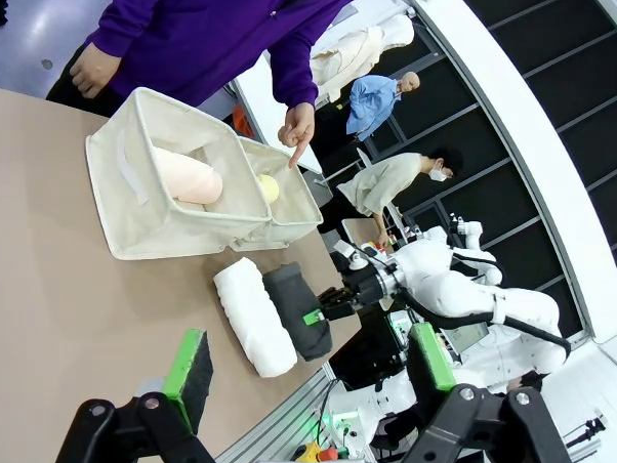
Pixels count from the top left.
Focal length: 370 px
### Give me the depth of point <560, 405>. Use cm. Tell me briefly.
267.4 centimetres or so.

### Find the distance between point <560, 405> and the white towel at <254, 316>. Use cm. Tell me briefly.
Roughly 355.6 centimetres.

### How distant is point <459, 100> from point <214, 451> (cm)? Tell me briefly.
Estimated: 452.2 centimetres.

